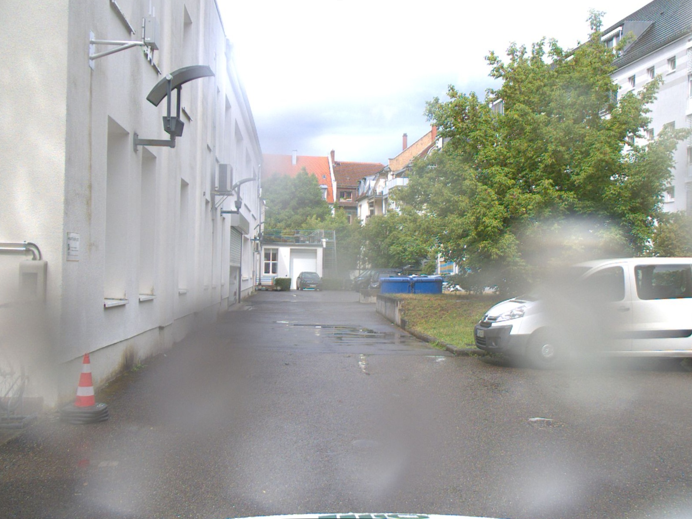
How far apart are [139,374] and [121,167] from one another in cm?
276

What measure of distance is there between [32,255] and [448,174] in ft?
61.9

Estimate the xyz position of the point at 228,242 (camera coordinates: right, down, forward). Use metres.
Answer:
(-4.44, -0.62, 26.30)

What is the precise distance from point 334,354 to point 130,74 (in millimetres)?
5858

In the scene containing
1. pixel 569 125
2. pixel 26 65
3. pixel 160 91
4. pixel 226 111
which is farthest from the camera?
pixel 226 111

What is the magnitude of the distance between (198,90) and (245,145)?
57.0 ft

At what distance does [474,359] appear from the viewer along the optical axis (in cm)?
1255

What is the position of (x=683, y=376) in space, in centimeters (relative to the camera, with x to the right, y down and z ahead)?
(541, 179, 1126)

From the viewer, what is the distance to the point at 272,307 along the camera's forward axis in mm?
29721

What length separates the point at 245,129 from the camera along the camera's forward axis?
33442 millimetres

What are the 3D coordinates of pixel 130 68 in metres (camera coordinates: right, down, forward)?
(-2.99, -2.52, 9.64)

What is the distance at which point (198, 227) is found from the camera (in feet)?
55.3

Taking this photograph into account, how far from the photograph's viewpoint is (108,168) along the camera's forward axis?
9491 mm

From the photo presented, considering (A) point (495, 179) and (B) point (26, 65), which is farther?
(A) point (495, 179)

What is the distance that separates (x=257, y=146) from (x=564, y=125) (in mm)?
25298

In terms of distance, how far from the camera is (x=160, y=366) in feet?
34.0

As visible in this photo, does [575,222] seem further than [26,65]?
Yes

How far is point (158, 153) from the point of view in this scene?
11.8m

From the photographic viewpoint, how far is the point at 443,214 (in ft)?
77.4

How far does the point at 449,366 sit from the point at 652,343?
3.60 meters

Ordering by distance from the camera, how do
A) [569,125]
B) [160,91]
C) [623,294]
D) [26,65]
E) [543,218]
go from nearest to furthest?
[26,65] → [160,91] → [623,294] → [569,125] → [543,218]

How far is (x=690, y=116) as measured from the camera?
110 ft

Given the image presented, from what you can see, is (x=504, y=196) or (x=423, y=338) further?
(x=504, y=196)
